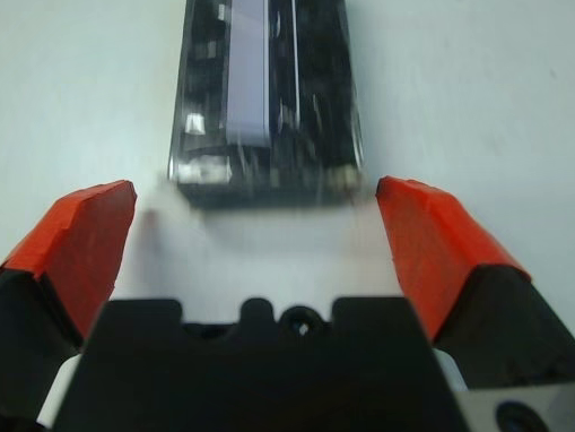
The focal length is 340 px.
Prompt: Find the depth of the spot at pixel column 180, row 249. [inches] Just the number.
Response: 4.6

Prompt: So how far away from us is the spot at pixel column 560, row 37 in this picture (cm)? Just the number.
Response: 14.3

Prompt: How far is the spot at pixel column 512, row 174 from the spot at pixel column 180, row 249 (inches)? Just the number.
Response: 4.6

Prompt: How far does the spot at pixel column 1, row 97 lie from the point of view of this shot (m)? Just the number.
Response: 0.142

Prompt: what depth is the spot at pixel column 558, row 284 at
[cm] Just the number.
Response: 11.0

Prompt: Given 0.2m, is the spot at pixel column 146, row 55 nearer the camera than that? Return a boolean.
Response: true

